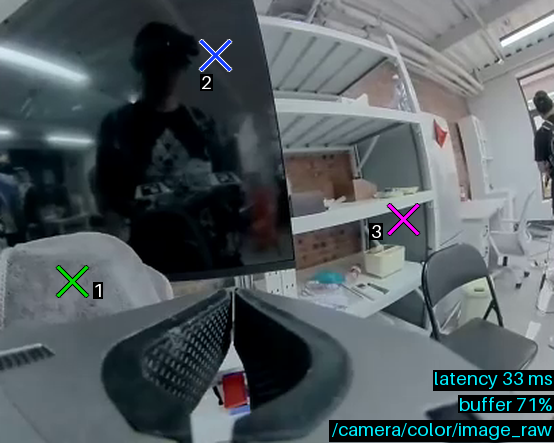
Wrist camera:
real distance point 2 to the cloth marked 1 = 0.3 meters
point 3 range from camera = 1.4 meters
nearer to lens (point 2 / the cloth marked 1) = The cloth marked 1
